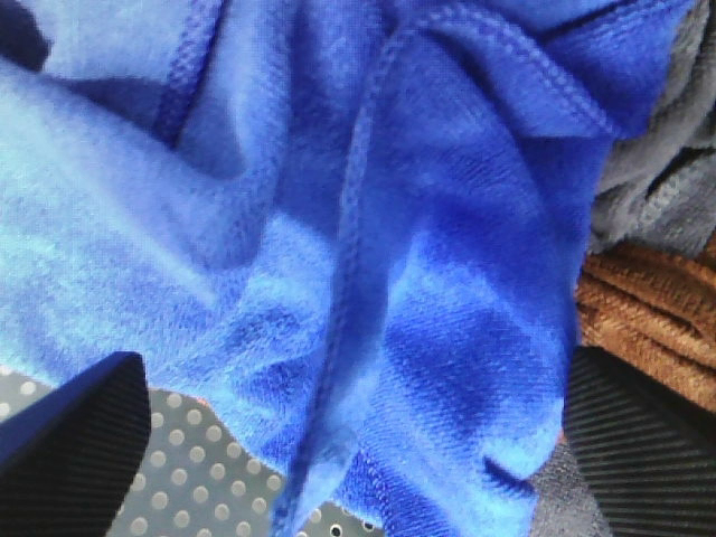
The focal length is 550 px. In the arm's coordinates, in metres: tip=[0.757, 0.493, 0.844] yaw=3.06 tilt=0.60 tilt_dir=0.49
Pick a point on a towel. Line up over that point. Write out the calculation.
Towel: pixel (314, 204)
Where the gripper would land: (355, 389)
Gap right in the image ≈ -0.028 m
Gap up in the image ≈ 0.023 m
Image right, in the arm's axes = (cos(yaw), sin(yaw)) = (cos(3.06), sin(3.06)) = (-0.997, 0.082)
Image up, in the arm's axes = (-sin(yaw), cos(yaw)) = (-0.082, -0.997)
Move = gap right × image right + gap up × image up = -0.028 × (-0.997, 0.082) + 0.023 × (-0.082, -0.997) = (0.026, -0.025) m
Target = tip + move = (0.757, 0.493) + (0.026, -0.025) = (0.783, 0.468) m
Length of the move = √(0.026² + (-0.025)²) = 0.036 m
Lined up before moving (within 0.02 m)? 0.036 ≥ 0.02, so no
